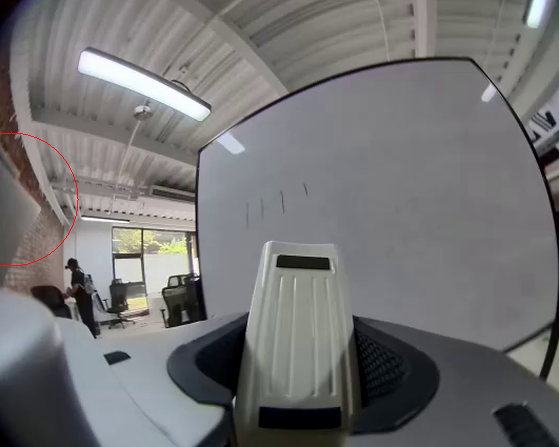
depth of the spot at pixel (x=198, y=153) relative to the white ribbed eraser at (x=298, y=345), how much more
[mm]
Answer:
639 mm
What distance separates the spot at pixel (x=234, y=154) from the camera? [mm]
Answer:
566 mm
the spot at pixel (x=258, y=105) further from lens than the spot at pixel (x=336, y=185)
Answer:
Yes
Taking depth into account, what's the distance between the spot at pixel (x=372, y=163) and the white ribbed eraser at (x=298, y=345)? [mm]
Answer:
389 mm
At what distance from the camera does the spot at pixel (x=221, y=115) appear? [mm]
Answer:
1710 mm
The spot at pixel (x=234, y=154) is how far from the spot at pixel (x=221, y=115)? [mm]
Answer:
1649 mm
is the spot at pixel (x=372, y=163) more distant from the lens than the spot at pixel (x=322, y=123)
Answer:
No
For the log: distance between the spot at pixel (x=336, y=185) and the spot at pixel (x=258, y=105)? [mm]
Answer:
1855 mm
